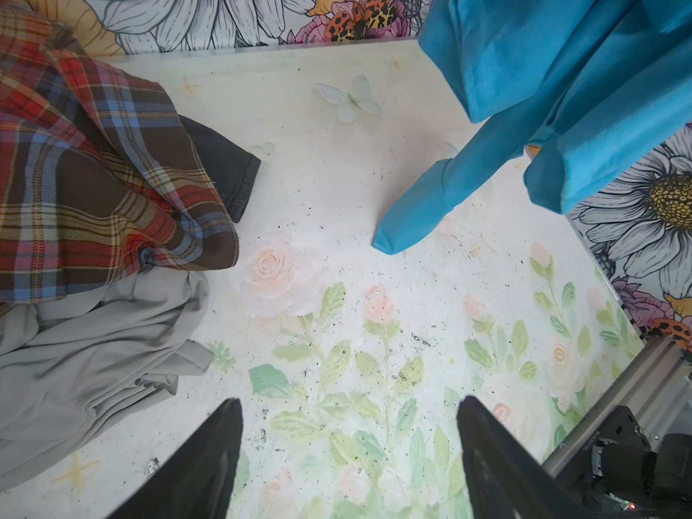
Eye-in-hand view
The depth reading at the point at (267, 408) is 33 cm.
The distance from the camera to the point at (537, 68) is 18 cm.
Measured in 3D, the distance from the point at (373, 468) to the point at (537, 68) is 38 cm.
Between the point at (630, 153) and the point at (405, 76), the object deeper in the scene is the point at (405, 76).
